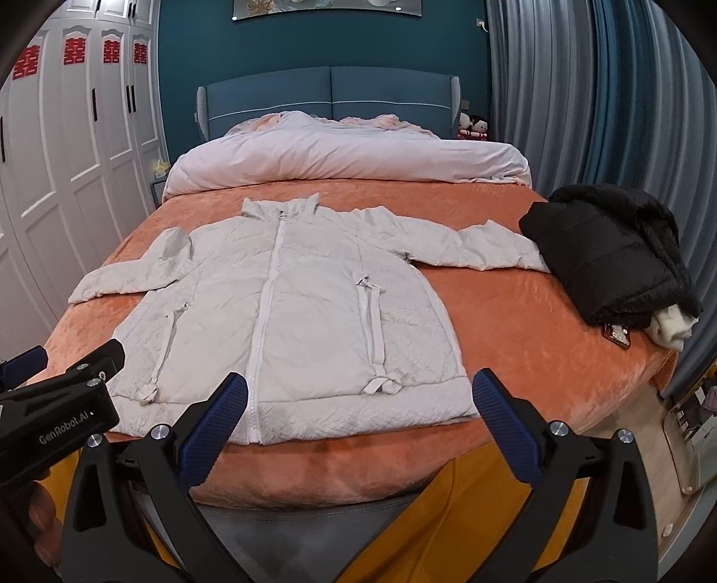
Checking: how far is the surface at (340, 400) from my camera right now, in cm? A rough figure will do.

About 27 centimetres

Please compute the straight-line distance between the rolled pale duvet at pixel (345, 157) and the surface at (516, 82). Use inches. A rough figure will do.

About 64 inches

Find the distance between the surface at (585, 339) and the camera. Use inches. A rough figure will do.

About 14 inches

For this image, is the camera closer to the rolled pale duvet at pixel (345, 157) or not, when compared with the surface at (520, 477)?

No

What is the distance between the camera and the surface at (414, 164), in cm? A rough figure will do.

About 101 centimetres

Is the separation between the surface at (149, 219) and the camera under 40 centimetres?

No

